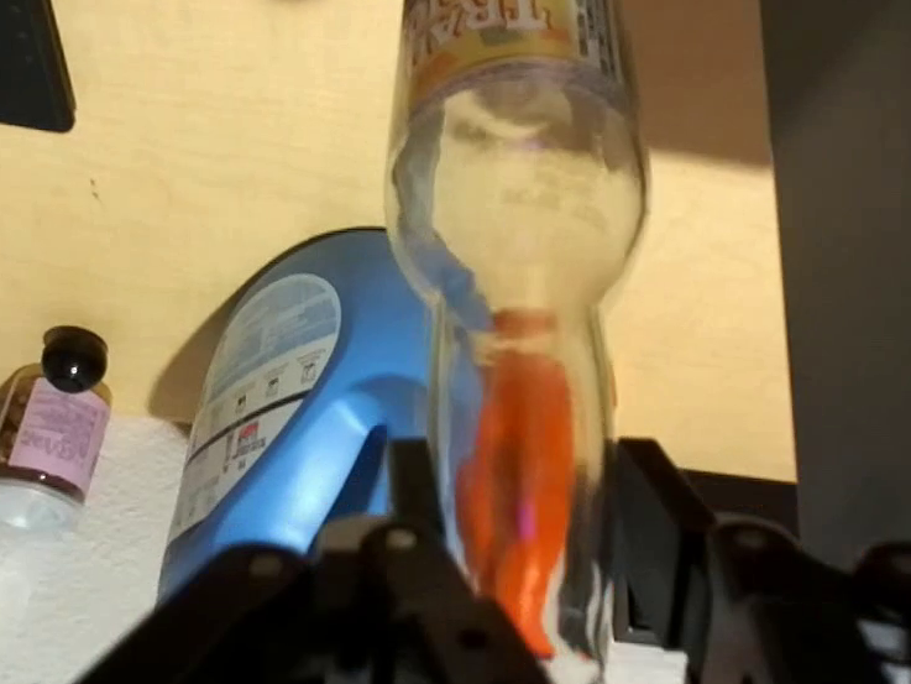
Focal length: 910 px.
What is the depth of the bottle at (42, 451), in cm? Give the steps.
Actual span: about 16.7 cm
Endpoints: (17, 527), (84, 329)
Span in pixels = sqrt((84 - 17)^2 + (527 - 329)^2) = 209 px
Distance from the camera = focal length * actual span / span in pixels = 910 * 16.7 / 209 = 72.7 cm
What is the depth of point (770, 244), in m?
0.524
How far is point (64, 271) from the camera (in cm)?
63.2
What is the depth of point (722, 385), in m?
0.658
